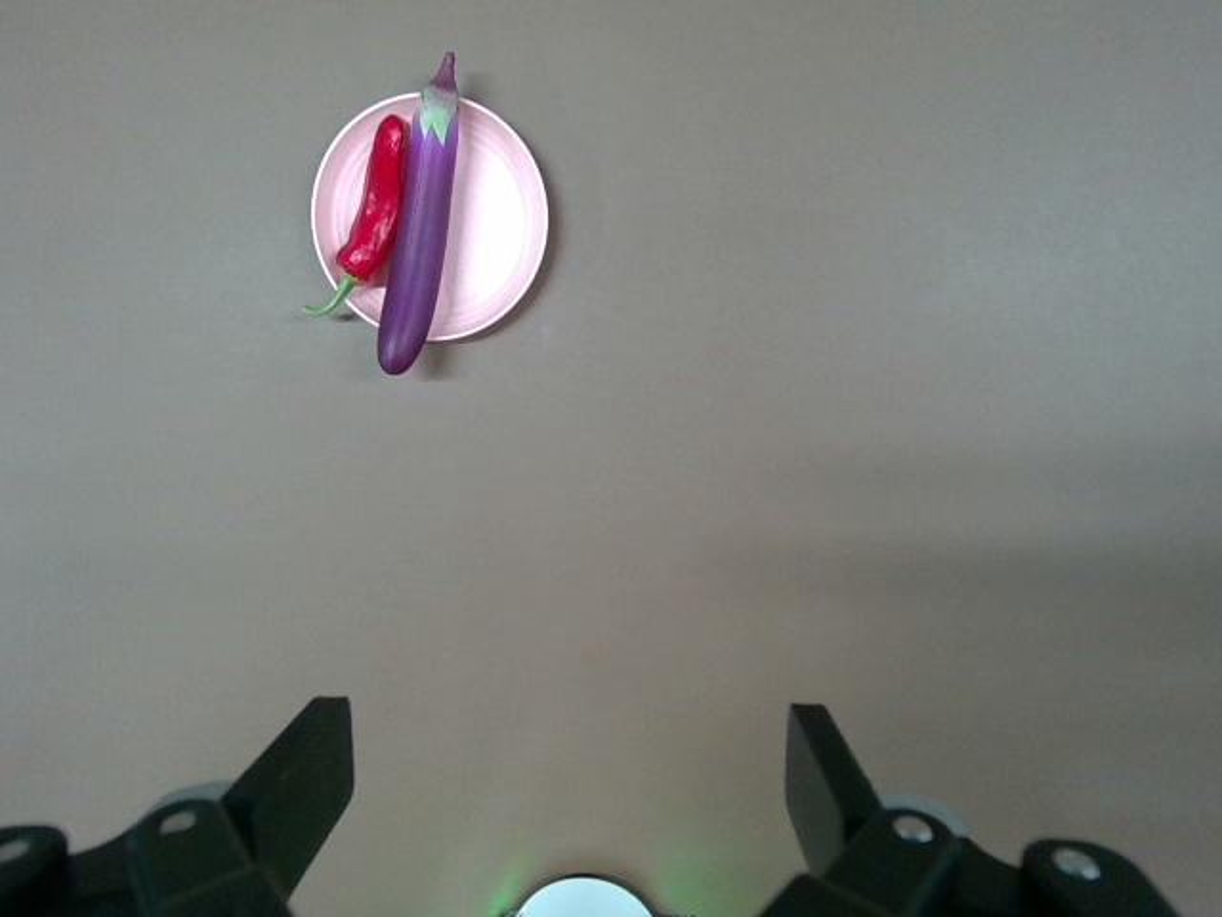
Is the purple eggplant narrower than a width of 5 cm?
A) No
B) Yes
Answer:
B
Identify the direction, left or right, in which the pepper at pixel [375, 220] must move to be horizontally centred in the picture.
A) right
B) left
Answer:
A
In camera-relative terms, what left/right, up/down and forward/back movement carries the pink plate at pixel [499, 211] to the position of the purple eggplant at pixel [417, 256]?
A) left by 5.8 cm, up by 5.1 cm, back by 4.2 cm
B) right by 5.8 cm, down by 5.1 cm, back by 4.2 cm
C) left by 5.8 cm, down by 5.1 cm, back by 4.2 cm
D) right by 5.8 cm, up by 5.1 cm, back by 4.2 cm
Answer:
C
